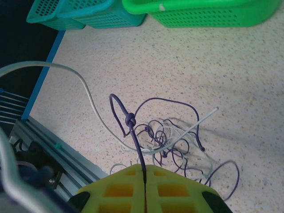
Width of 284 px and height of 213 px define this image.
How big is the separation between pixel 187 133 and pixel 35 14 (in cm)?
70.4

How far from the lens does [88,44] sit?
52.5 centimetres

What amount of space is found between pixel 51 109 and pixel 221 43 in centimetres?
49.7

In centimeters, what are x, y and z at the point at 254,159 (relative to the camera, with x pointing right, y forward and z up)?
(13.7, 21.1, -6.2)

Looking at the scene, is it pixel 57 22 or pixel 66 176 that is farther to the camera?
pixel 57 22

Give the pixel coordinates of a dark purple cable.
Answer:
[130, 119]

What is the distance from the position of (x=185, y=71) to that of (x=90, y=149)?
0.259 m

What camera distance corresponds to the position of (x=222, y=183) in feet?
0.731

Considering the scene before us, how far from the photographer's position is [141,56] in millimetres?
377

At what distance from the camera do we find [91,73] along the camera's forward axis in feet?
1.538

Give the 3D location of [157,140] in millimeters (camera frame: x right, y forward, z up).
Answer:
(25, 294, -54)

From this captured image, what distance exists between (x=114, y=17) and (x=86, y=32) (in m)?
0.222

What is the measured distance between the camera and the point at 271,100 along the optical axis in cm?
21.8

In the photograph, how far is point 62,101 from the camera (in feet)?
1.681

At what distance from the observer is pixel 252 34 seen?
0.255 m

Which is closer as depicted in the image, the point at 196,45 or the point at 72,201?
the point at 72,201

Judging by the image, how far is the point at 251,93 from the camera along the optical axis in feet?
0.768

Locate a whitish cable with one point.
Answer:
(95, 111)

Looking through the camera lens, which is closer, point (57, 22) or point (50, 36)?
point (57, 22)
